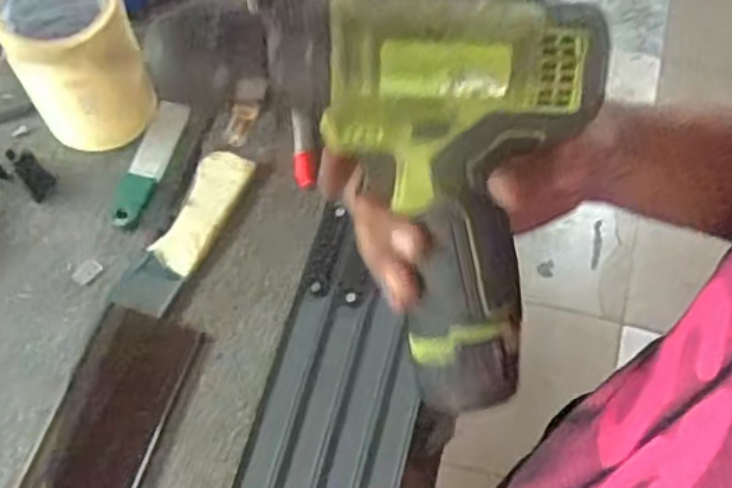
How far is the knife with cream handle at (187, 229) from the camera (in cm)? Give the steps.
Opposite edges: (240, 155), (135, 311)
Physical size ≈ 15.0 cm
Size in the image = √((240 − 135)² + (311 − 155)²) = 188 px
Focal length ≈ 780 px
Depth = focal length × physical size ÷ size in the image = 780 × 15.0 ÷ 188 = 62.2 cm
